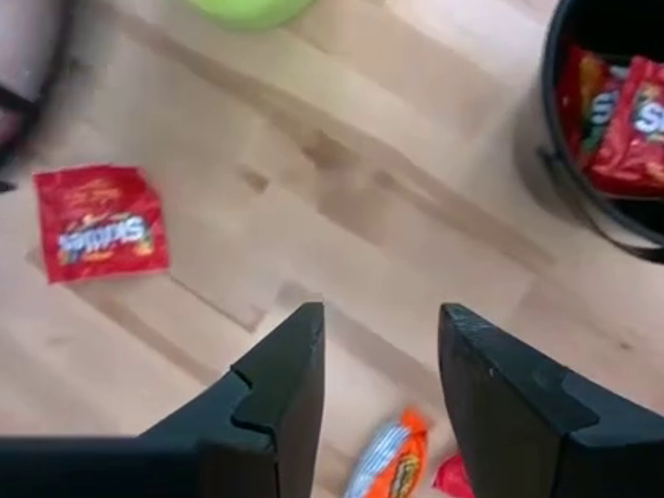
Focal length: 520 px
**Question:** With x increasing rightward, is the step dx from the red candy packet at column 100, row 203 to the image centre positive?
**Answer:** Yes.

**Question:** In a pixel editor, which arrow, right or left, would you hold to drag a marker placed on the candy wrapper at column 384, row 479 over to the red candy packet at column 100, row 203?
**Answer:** Left.

